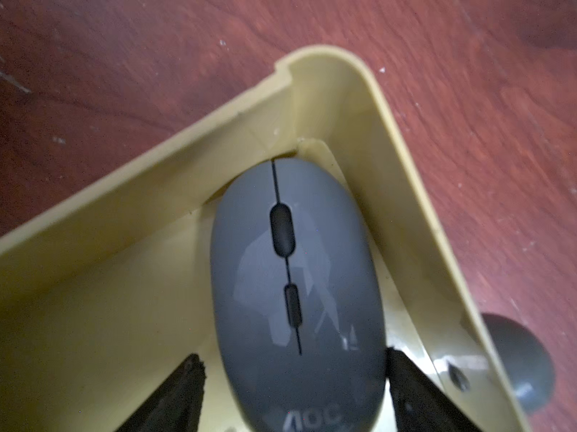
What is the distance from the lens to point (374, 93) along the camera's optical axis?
0.065m

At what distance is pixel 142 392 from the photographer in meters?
0.123

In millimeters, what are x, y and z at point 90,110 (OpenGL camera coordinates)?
(-98, 49, -126)

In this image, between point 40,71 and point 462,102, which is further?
point 40,71

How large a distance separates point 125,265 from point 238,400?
84 millimetres

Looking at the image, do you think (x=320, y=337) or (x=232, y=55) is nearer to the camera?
(x=320, y=337)

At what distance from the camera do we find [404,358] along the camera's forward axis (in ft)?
0.269

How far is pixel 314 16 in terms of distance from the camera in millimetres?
113

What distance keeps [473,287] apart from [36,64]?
23.6 centimetres

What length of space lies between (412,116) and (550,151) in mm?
62

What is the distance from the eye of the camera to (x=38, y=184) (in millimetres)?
129

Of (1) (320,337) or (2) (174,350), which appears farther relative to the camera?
(2) (174,350)

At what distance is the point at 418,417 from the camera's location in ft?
0.227

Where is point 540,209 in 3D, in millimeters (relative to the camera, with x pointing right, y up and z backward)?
(112, 3, -104)

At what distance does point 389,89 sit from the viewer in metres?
0.110

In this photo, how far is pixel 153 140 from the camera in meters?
0.123

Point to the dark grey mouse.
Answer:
(294, 261)
